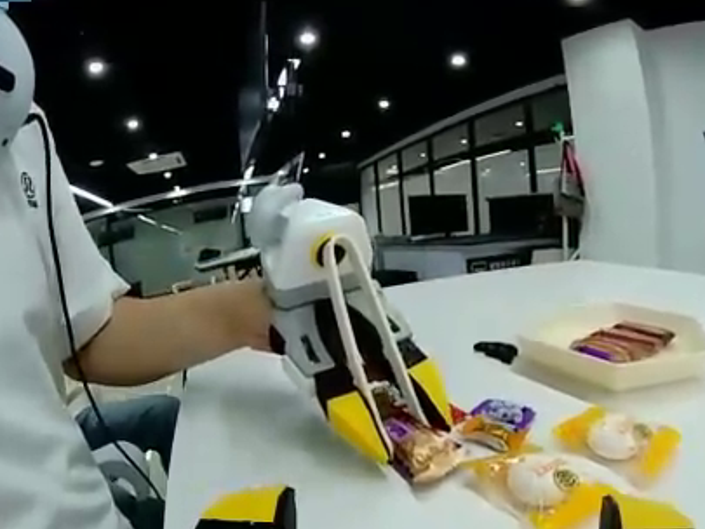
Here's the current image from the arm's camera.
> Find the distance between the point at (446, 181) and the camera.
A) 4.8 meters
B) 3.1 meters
A
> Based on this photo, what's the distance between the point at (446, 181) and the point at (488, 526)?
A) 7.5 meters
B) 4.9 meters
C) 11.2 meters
B
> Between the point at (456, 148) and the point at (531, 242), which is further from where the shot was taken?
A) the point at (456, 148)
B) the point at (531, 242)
A
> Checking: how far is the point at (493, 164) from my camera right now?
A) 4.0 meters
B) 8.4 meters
A
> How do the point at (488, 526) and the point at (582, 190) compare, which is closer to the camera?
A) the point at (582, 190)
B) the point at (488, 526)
B
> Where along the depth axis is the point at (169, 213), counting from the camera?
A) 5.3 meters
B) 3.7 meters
A
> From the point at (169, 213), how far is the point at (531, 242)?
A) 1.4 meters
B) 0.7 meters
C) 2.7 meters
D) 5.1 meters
D
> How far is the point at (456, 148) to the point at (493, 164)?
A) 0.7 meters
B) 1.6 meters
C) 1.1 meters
A
